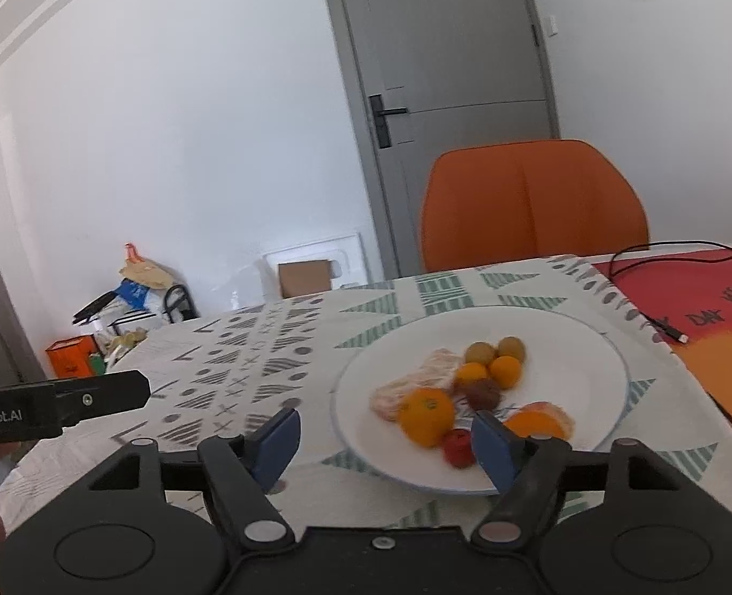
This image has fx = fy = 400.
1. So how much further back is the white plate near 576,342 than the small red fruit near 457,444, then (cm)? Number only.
5.3
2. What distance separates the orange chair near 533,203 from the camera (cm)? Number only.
74.7
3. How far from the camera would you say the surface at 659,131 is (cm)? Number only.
78.9
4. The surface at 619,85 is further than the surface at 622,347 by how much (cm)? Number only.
62.4
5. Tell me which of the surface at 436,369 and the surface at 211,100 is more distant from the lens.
surface at 211,100
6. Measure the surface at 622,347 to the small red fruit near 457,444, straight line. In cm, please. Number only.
18.6
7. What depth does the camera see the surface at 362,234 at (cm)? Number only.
174.1
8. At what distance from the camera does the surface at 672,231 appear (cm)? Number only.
84.9
